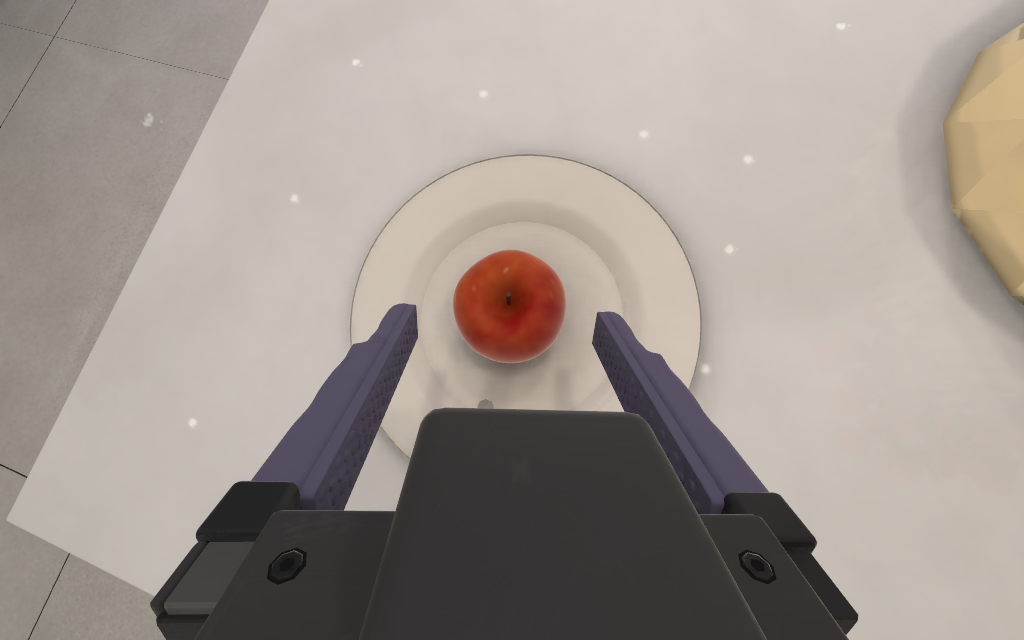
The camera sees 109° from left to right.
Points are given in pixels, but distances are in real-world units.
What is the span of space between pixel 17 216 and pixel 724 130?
2.519 m

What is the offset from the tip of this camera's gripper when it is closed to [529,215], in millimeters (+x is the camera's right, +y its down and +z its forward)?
(17, -90, 139)

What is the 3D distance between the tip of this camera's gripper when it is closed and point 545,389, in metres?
0.131

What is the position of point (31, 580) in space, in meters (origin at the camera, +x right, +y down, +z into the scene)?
(-1.607, 0.871, 1.225)

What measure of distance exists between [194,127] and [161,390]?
1.757 metres

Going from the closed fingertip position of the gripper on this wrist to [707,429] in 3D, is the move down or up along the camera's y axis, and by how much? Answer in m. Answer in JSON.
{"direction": "down", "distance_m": 0.027}

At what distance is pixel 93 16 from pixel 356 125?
2489mm

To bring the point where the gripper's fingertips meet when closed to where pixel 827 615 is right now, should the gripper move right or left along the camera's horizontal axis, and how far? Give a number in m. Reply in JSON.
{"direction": "right", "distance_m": 0.044}

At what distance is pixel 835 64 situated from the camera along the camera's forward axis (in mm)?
316

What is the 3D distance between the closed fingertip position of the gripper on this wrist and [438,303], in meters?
0.150

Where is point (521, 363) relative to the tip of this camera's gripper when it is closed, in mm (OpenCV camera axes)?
(10, 32, 122)

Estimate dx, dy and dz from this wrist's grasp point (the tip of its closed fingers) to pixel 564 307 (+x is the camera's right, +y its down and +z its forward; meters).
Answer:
(0.037, -0.010, 0.076)

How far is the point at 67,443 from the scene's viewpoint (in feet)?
1.049

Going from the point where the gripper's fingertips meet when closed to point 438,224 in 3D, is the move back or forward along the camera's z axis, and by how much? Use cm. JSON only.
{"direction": "forward", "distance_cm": 13.7}

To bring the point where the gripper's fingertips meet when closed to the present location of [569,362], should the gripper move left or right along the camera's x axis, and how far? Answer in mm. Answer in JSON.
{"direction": "right", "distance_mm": 47}

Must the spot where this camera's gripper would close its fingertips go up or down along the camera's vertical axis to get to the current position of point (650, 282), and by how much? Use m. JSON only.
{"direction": "up", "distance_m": 0.031}

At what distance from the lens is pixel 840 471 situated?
0.855 feet

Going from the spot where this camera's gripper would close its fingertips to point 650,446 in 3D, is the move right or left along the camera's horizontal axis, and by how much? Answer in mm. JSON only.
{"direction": "right", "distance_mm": 19}

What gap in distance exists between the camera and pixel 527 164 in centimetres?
30.5

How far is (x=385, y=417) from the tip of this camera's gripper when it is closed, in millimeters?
161
